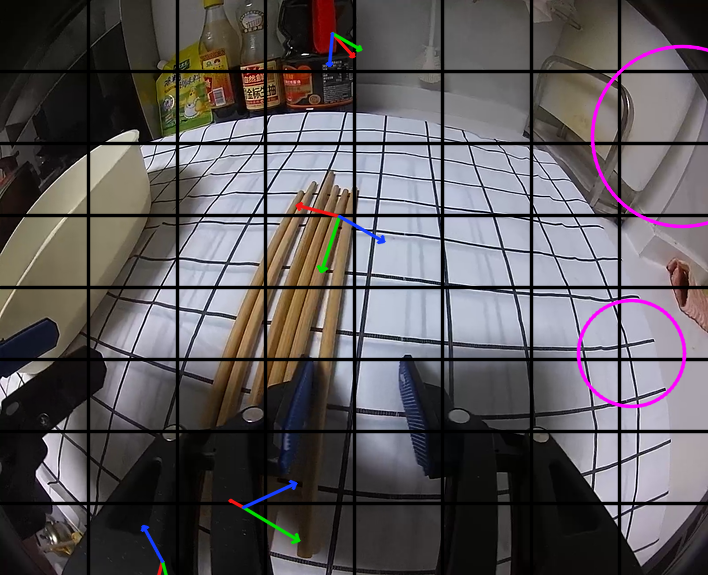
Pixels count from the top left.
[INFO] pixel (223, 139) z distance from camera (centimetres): 26.5
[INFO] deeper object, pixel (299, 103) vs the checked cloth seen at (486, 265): pixel (299, 103)
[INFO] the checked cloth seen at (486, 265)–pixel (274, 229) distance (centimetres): 14.6
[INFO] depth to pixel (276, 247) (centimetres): 16.7
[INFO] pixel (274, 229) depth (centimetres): 18.0
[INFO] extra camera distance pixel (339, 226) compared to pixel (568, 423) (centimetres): 7.6
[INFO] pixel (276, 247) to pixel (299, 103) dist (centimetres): 24.9
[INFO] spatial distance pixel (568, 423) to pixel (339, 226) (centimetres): 18.7
